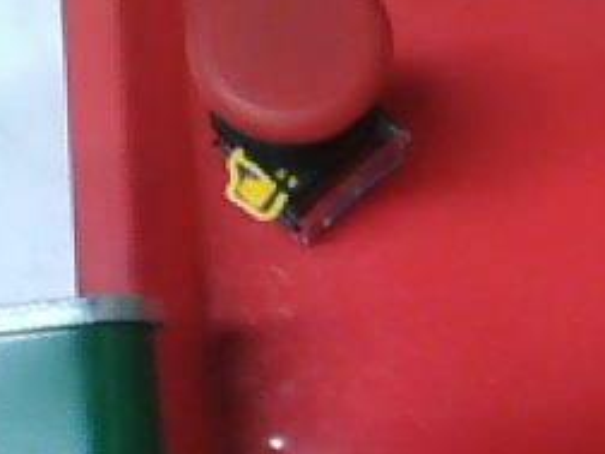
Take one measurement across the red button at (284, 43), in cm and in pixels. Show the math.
Physical size: about 3.8 cm
Edges: (188, 43), (390, 43)
Size in the image = 390 - 188 = 202 px
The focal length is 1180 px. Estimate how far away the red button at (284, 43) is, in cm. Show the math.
Distance from the camera = focal length * physical size / size in the image = 1180 * 3.8 / 202 = 22.2 cm
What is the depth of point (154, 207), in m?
0.272
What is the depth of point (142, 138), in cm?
27.3
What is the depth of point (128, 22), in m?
0.278
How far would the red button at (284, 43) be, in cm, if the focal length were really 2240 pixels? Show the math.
Distance from the camera = focal length * physical size / size in the image = 2240 * 3.8 / 202 = 42.1 cm
